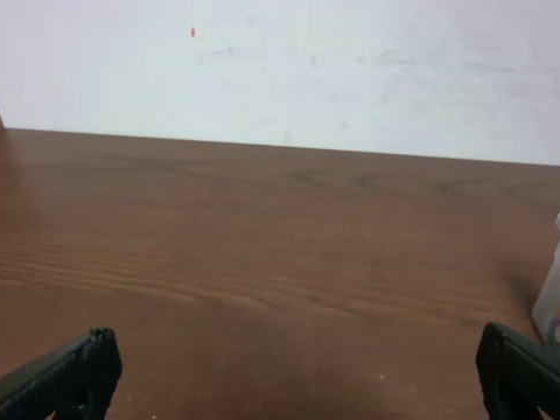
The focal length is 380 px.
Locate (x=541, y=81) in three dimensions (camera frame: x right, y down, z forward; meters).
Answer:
(0.374, -0.184, 0.525)

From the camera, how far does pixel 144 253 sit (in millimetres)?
390

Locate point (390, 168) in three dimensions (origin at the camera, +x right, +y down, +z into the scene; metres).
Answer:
(0.166, -0.062, 0.566)

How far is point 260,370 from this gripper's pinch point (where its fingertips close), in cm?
20.2

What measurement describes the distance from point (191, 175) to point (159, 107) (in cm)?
16.5

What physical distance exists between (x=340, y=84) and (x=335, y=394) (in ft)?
1.452

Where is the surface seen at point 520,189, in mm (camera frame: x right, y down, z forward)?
(339, -29, 520)

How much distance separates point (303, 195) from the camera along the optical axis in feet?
1.621

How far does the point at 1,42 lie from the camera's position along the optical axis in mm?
600

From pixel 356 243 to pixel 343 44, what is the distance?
299mm

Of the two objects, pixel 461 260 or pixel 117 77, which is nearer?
pixel 461 260

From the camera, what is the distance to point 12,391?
0.063 m

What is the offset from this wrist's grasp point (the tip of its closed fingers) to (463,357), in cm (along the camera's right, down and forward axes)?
(14.1, 8.1, 19.4)

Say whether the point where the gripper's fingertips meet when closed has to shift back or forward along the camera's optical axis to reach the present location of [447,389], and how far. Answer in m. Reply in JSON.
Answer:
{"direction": "forward", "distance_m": 0.171}

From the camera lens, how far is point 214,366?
28.0cm

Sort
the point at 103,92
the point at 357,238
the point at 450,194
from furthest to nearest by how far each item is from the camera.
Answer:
the point at 103,92, the point at 450,194, the point at 357,238

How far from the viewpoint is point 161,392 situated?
263 millimetres

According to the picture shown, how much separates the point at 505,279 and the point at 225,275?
10.77 inches

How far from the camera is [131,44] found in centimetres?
57.4

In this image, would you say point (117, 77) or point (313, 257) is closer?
point (313, 257)

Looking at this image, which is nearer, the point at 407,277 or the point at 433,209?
the point at 407,277

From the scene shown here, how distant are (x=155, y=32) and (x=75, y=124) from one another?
0.750 feet

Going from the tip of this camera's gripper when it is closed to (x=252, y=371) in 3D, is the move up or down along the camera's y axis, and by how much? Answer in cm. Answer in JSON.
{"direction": "down", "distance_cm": 8.5}

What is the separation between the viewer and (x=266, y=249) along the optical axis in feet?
1.312

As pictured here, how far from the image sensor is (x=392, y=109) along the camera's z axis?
57.5 centimetres

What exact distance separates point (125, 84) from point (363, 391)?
56.6 cm

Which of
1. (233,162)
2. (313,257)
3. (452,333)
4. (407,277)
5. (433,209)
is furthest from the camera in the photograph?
(233,162)
